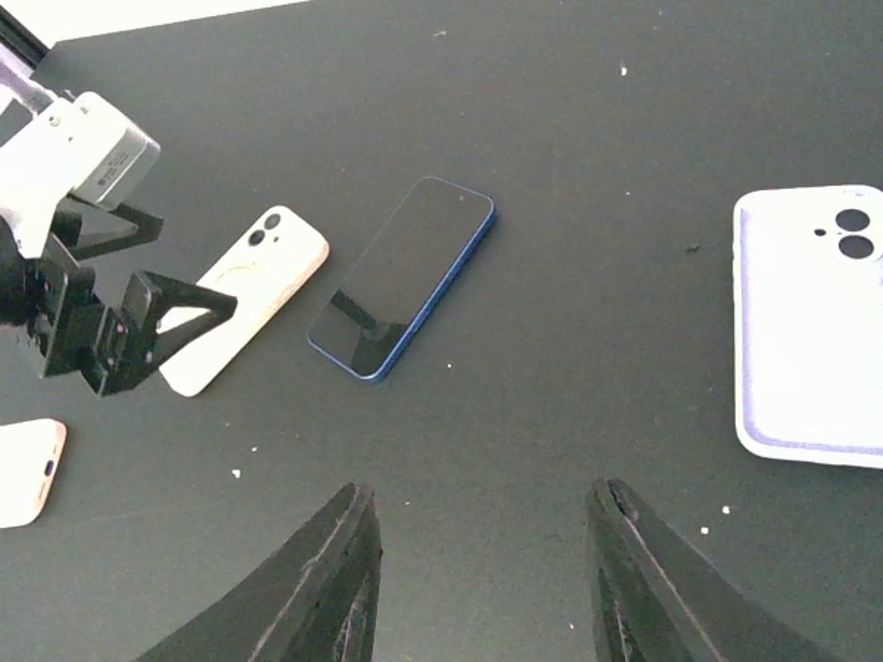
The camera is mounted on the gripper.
How far are the pincers' tips from the blue phone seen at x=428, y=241? Measure in m. About 0.309m.
In which lateral direction, left or right, does the phone case seen at x=830, y=392 sit relative to the gripper? Right.
Depth to the phone case seen at x=830, y=392, please. Measure in m. About 0.272m.
